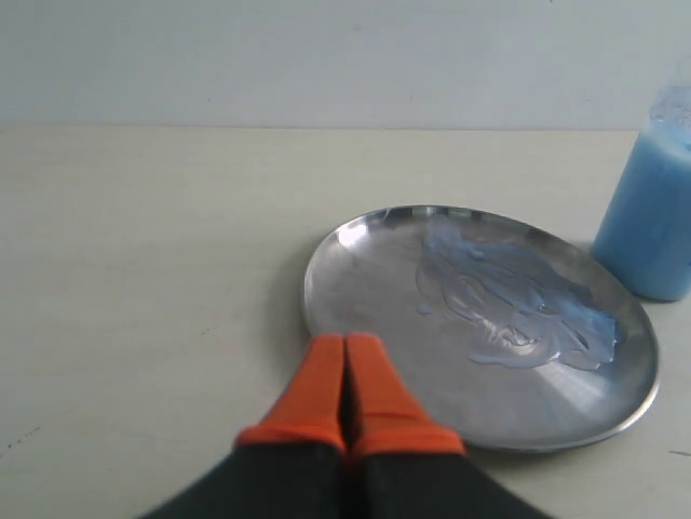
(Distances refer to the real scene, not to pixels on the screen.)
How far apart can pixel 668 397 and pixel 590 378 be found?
51 mm

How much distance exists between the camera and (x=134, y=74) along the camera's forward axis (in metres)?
0.604

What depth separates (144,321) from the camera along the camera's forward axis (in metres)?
0.366

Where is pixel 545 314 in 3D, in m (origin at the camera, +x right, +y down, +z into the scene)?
(0.147, 0.057, 0.387)

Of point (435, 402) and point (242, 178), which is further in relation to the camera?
point (242, 178)

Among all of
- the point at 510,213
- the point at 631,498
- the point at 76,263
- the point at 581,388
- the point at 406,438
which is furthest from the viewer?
the point at 510,213

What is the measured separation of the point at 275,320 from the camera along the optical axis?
0.374 m

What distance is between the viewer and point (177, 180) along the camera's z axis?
53.3cm

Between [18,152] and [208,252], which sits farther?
[18,152]

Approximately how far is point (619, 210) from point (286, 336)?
0.262 meters

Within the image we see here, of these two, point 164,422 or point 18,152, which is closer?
point 164,422

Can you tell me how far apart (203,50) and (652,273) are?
49.5 cm

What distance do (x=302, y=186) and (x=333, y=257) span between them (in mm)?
137

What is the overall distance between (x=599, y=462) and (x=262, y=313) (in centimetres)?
22.7

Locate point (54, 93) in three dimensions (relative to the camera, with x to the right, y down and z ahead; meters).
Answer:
(-0.325, -0.160, 0.604)

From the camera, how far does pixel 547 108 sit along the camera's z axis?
699mm

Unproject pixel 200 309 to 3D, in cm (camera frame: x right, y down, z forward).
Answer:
(-10.2, 5.3, 37.9)

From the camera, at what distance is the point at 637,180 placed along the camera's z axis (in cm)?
37.6

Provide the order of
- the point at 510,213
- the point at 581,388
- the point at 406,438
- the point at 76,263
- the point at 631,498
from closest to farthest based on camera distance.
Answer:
the point at 406,438
the point at 631,498
the point at 581,388
the point at 76,263
the point at 510,213

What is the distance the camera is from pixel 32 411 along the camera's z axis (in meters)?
0.304

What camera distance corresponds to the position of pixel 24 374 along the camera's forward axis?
1.062 feet

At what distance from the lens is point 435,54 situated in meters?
0.638

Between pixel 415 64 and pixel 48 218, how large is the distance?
430 millimetres
